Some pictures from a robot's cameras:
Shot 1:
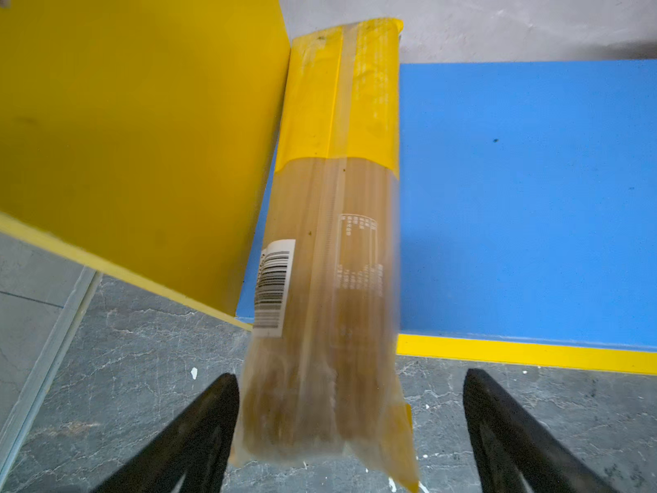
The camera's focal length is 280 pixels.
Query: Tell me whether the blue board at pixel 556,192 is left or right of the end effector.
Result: Right.
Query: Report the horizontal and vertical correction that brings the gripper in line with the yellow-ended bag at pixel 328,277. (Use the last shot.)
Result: 0.9 cm left / 1.8 cm up.
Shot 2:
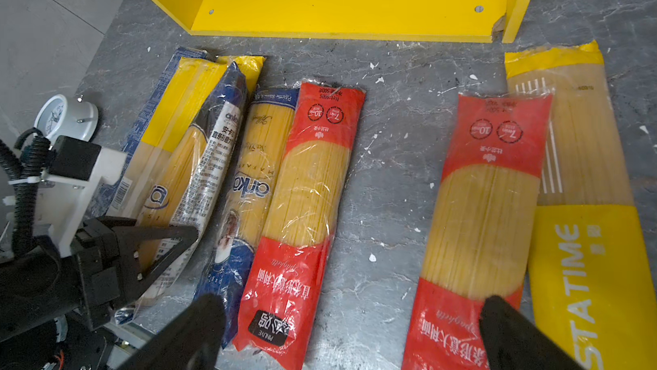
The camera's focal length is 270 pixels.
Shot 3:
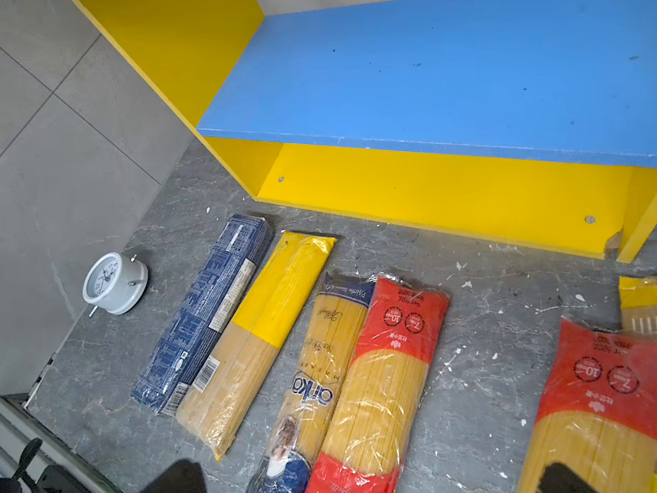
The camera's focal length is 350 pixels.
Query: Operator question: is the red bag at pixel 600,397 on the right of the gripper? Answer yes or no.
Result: Yes.
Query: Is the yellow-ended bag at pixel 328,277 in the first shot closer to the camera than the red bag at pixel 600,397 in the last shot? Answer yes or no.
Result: Yes.
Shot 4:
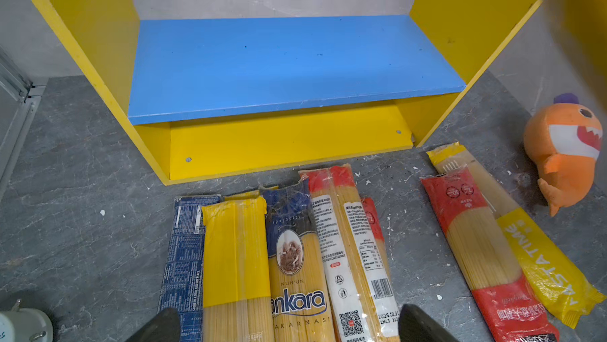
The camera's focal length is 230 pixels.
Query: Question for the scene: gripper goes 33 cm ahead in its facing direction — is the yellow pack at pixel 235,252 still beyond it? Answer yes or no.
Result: No.
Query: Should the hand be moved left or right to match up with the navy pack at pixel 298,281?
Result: Right.
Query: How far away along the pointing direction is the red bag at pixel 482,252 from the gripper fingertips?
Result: Roughly 21.0 cm.
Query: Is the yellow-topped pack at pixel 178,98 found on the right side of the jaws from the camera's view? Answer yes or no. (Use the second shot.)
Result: No.
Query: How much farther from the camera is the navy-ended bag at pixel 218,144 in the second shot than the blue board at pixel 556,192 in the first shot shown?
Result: 15.4 cm.
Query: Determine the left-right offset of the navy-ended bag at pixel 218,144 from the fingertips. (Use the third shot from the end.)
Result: 15.5 cm left.
